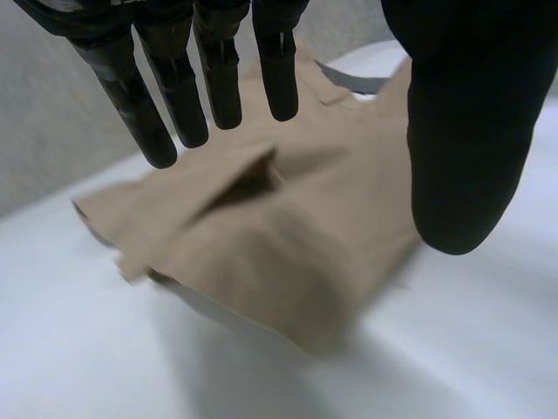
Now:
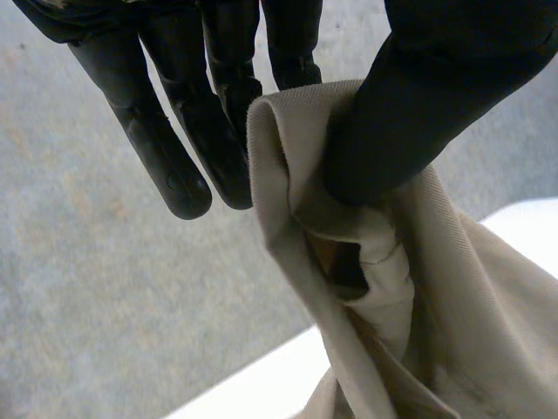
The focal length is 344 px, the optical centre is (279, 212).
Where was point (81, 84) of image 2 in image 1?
out of view
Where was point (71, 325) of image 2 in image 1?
out of view
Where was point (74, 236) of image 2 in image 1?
out of view
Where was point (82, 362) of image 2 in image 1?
out of view
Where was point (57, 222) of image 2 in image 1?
out of view
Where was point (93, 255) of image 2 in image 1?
out of view
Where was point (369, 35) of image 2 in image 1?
out of view
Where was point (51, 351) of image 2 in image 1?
out of view
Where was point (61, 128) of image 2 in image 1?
out of view
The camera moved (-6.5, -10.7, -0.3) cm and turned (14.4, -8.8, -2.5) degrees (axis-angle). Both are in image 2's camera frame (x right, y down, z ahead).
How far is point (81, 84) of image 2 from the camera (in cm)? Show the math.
Match in image 1: out of view, so can't triangulate
Depth ≈ 64.1 cm
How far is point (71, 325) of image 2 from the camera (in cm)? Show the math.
Match in image 1: out of view, so can't triangulate
Depth ≈ 62.3 cm
